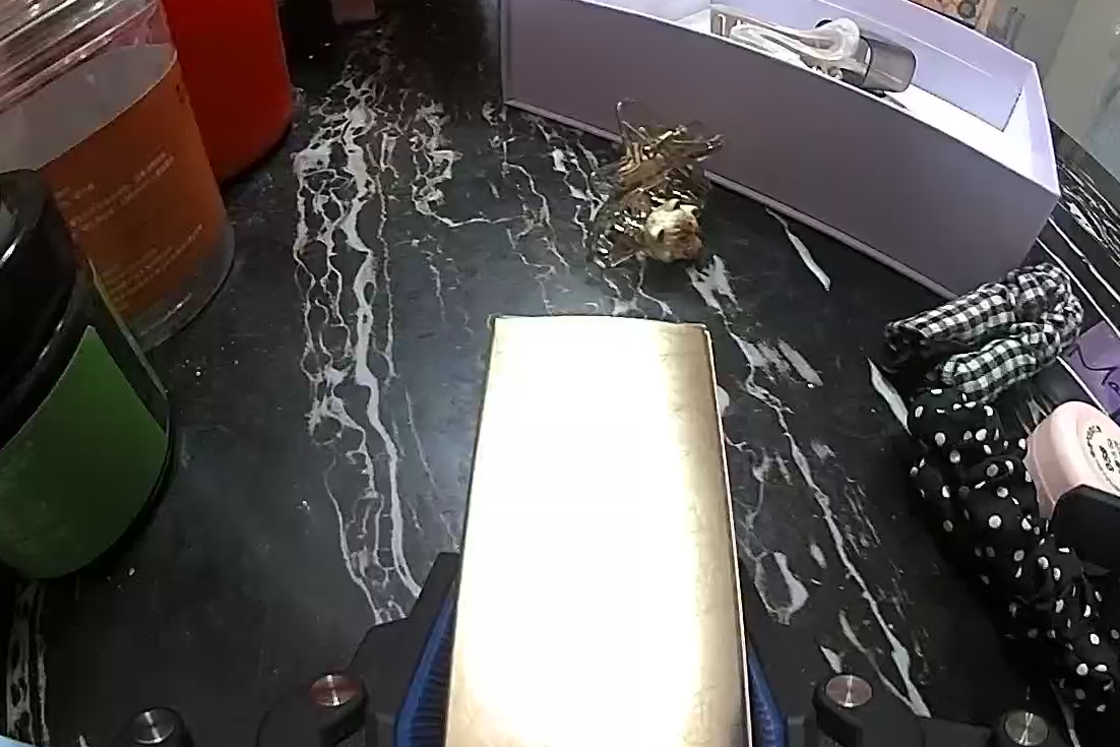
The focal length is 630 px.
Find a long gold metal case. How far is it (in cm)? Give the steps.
Pixel: (603, 566)
Edge pixels: (457, 590), (739, 593)
Size in the image = √((739 - 457)² + (593 - 590)²) = 282 px
True size ≈ 4.4 cm
Depth = focal length · true size / size in the image = 630 · 4.4 / 282 = 9.8 cm
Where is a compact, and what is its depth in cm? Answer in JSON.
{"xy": [1091, 454], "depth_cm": 12.5}
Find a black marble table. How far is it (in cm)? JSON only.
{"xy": [344, 373], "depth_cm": 15.9}
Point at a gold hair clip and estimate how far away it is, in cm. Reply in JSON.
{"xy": [659, 200], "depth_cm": 17.9}
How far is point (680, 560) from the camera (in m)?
0.097
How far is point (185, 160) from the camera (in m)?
0.142
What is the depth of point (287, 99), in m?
0.225
